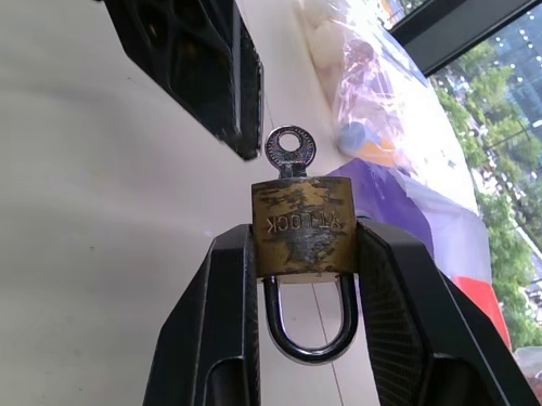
> Compare the depth of the spot at pixel (228, 265) and the spot at pixel (408, 20); which is closer to the camera?
The spot at pixel (228, 265)
> How far does the spot at pixel (105, 235) lie from the point of view of this shot? (Unit: cm) A rough figure will do.
20 cm
> How much distance lies between the brass padlock at (304, 226) and the spot at pixel (216, 73), point to point? (Unit: cm) A rough figure will do.
4 cm
